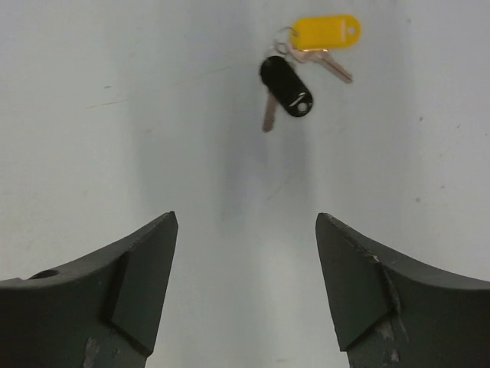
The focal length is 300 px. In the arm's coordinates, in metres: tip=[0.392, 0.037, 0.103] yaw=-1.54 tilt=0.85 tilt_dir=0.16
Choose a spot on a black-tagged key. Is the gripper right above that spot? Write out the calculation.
Black-tagged key: pixel (283, 82)
Where the gripper would land: (265, 200)
Offset right in the image ≈ 0.015 m
Offset up in the image ≈ 0.092 m
Image right, in the arm's axes = (cos(yaw), sin(yaw)) = (cos(-1.54), sin(-1.54)) = (0.031, -1.000)
Image up, in the arm's axes = (-sin(yaw), cos(yaw)) = (1.000, 0.031)
Move = offset right × image right + offset up × image up = 0.015 × (0.031, -1.000) + 0.092 × (1.000, 0.031) = (0.092, -0.012) m
New position = tip + move = (0.392, 0.037) + (0.092, -0.012) = (0.484, 0.025) m
Length of the move = √(0.092² + (-0.012)²) = 0.093 m
Lined up (within 0.02 m)? 0.093 ≥ 0.02, so no
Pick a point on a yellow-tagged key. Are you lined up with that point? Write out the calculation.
Yellow-tagged key: pixel (338, 31)
Where the gripper would land: (265, 200)
Offset right in the image ≈ 0.055 m
Offset up in the image ≈ 0.126 m
Image right, in the arm's axes = (cos(yaw), sin(yaw)) = (cos(-1.54), sin(-1.54)) = (0.031, -1.000)
Image up, in the arm's axes = (-sin(yaw), cos(yaw)) = (1.000, 0.031)
Move = offset right × image right + offset up × image up = 0.055 × (0.031, -1.000) + 0.126 × (1.000, 0.031) = (0.128, -0.051) m
New position = tip + move = (0.392, 0.037) + (0.128, -0.051) = (0.520, -0.014) m
Length of the move = √(0.128² + (-0.051)²) = 0.138 m
Lined up (within 0.02 m)? 0.138 ≥ 0.02, so no
